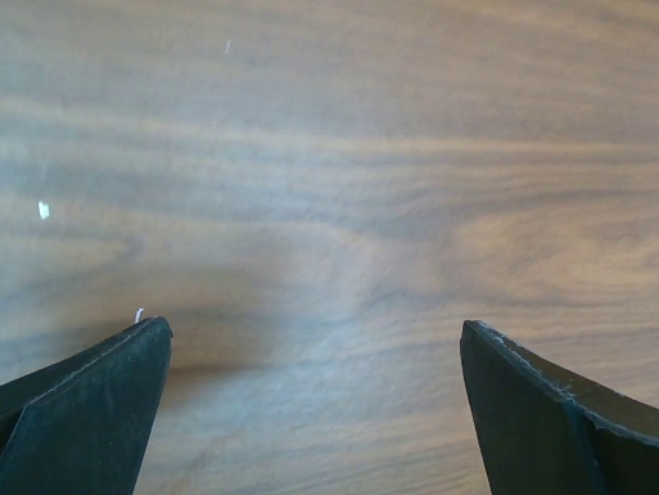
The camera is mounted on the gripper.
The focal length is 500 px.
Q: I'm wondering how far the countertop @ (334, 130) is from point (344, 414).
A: 12.7 centimeters
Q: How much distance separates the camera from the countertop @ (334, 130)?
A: 22.1 centimeters
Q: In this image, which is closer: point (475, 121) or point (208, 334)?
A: point (208, 334)
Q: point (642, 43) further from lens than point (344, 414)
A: yep
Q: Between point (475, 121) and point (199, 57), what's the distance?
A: 13.6 centimeters
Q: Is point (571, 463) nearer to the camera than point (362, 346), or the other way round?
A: point (571, 463)
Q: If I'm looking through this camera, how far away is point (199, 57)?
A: 19.9 centimeters
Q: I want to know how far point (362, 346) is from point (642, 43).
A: 25.6 centimeters
